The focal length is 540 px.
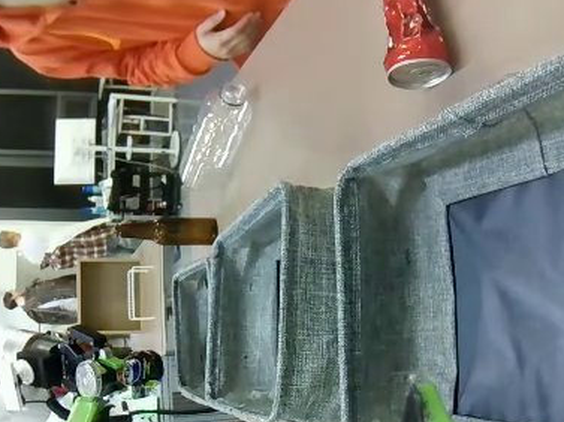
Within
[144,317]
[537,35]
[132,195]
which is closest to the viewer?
[537,35]

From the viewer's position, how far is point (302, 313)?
445 millimetres

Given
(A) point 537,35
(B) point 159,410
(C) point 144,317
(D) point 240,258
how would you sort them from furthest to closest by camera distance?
(C) point 144,317, (B) point 159,410, (D) point 240,258, (A) point 537,35

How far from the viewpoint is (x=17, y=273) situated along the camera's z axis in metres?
4.979

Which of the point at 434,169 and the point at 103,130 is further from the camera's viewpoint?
the point at 103,130

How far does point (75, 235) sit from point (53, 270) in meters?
0.399

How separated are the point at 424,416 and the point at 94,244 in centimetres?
491.0

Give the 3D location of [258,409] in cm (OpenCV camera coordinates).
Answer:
(-2.5, 22.0, 57.4)

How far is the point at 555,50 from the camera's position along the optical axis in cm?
31.2

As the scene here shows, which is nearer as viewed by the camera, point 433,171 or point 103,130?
point 433,171

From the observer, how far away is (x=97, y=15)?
0.821m

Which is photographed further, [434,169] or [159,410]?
[159,410]

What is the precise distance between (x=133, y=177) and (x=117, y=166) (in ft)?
0.616

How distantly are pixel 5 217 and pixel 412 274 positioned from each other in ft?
17.904

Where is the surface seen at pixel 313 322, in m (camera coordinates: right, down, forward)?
(0.027, 0.092, 0.445)

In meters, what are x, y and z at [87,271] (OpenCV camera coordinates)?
(-0.965, 0.293, 2.566)

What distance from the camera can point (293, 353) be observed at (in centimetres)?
43.3

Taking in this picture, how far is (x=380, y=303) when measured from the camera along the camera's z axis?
41.6 cm

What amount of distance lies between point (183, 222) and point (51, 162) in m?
4.844

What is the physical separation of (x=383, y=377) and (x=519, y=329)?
4.76 inches

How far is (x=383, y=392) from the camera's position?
404 mm

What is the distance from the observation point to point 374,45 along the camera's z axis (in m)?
0.522

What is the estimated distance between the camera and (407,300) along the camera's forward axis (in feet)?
1.390
